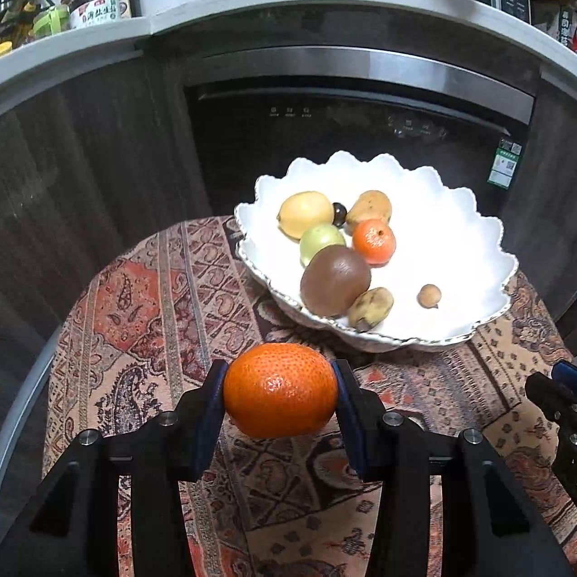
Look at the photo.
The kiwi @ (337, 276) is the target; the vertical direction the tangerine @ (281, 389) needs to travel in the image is up.
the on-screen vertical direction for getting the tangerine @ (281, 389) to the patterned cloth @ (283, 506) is down
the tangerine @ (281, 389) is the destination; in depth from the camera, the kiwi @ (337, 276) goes closer
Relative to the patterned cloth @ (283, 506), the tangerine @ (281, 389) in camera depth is closer.
